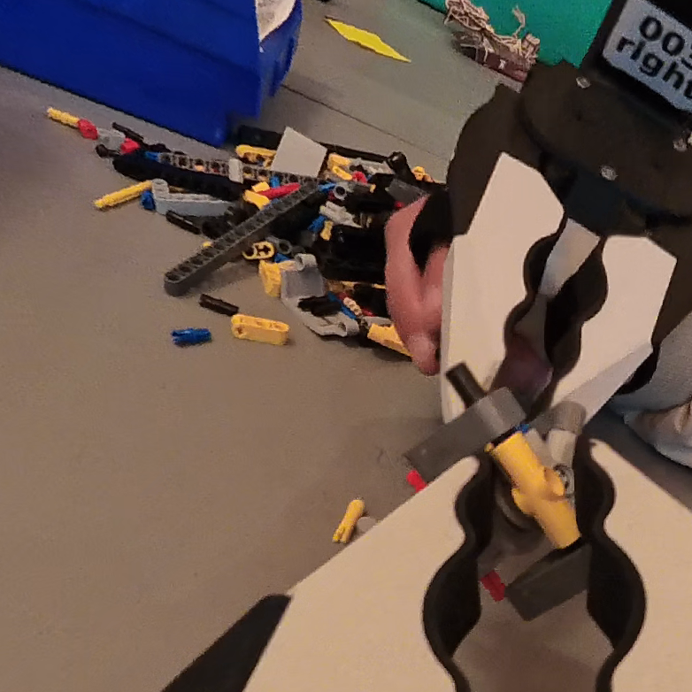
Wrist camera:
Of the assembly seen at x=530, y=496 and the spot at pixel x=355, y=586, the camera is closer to the spot at pixel x=355, y=586.
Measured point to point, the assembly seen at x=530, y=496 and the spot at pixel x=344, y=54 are seventy-nine centimetres apart.
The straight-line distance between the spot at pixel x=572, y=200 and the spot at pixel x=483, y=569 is fourteen centimetres.
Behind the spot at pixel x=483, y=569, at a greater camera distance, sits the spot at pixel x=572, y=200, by nine centimetres.
